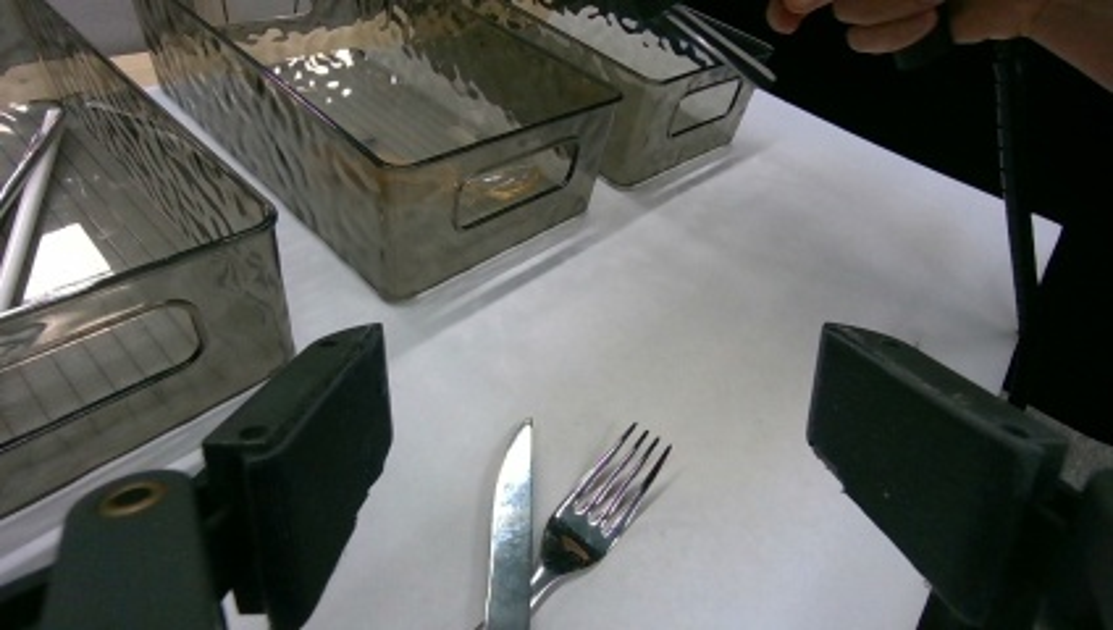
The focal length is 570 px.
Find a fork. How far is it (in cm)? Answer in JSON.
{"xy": [591, 518], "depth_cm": 21.4}
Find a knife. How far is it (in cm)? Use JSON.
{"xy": [513, 513], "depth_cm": 21.1}
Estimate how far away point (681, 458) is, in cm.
24.3
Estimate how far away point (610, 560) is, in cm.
20.5
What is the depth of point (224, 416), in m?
0.216
